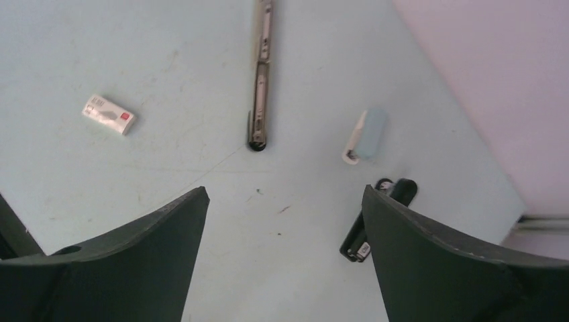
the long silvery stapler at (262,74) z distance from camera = 43.7 centimeters
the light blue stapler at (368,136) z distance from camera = 45.2 centimeters
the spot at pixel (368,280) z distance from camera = 45.5 centimeters
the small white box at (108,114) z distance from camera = 36.5 centimeters
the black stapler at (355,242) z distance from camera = 43.7 centimeters
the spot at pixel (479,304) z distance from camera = 6.1 centimeters
